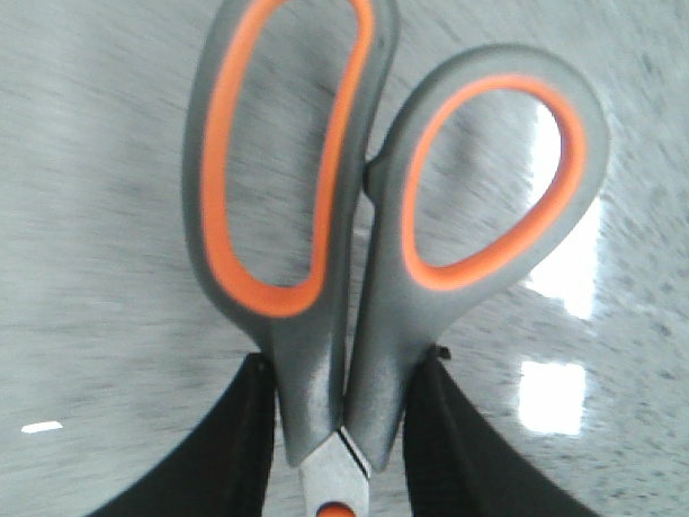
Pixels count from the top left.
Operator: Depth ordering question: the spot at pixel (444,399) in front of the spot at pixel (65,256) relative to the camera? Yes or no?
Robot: Yes.
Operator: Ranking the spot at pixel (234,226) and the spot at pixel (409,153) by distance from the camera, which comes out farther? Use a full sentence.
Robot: From the camera's viewpoint, the farther of the spot at pixel (234,226) and the spot at pixel (409,153) is the spot at pixel (234,226).
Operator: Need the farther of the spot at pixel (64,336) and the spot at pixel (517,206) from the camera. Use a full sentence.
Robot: Between the spot at pixel (64,336) and the spot at pixel (517,206), the object deeper in the scene is the spot at pixel (64,336).
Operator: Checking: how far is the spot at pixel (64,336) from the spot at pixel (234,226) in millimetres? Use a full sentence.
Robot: The segment joining the spot at pixel (64,336) and the spot at pixel (234,226) has a length of 75 mm.
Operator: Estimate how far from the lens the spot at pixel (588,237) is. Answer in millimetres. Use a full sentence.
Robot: From the look of it, the spot at pixel (588,237) is 170 mm from the camera.
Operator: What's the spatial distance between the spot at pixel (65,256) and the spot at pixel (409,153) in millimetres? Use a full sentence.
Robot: The distance separating the spot at pixel (65,256) and the spot at pixel (409,153) is roughly 146 mm.
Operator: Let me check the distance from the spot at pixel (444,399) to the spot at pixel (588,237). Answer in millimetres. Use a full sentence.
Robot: In the real scene, the spot at pixel (444,399) and the spot at pixel (588,237) are separated by 99 mm, point to point.
